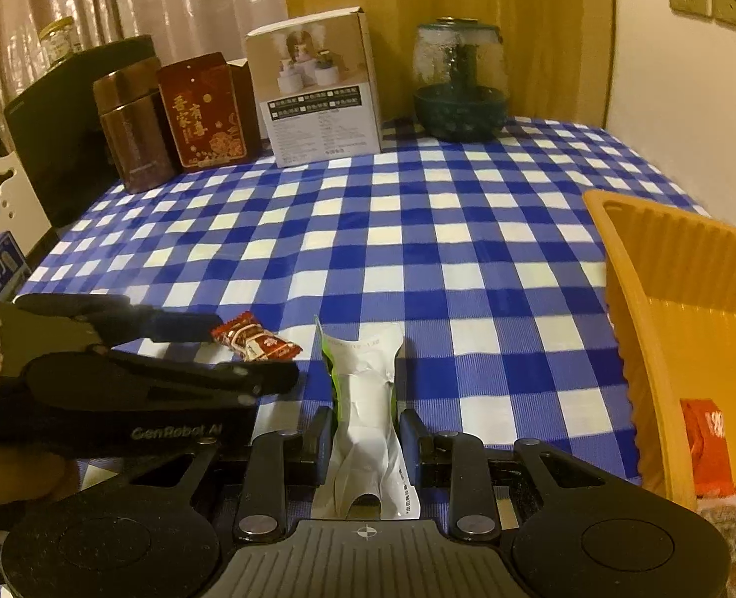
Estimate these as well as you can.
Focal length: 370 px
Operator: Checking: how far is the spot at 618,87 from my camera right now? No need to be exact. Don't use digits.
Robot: forty-three centimetres
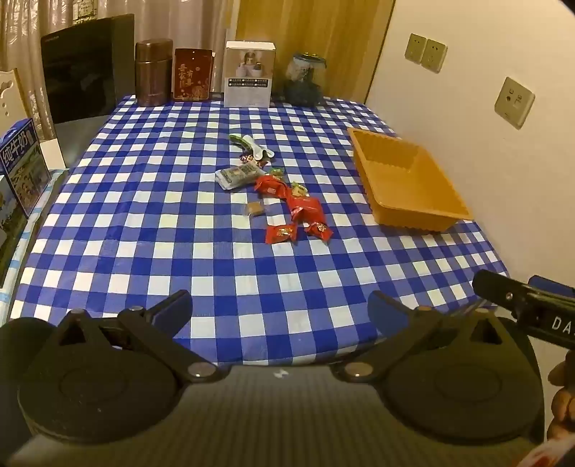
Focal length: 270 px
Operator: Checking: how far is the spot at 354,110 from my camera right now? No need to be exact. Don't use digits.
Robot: eighty-three centimetres
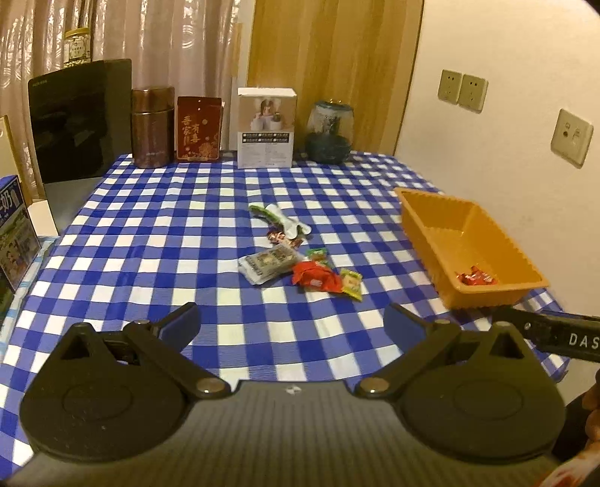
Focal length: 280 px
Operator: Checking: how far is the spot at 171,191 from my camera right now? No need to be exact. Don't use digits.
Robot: fifty-two centimetres
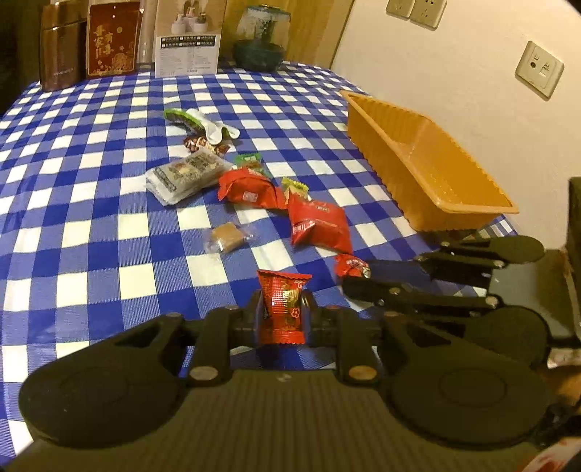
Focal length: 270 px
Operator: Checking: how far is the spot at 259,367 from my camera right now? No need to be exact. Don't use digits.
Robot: sixteen centimetres
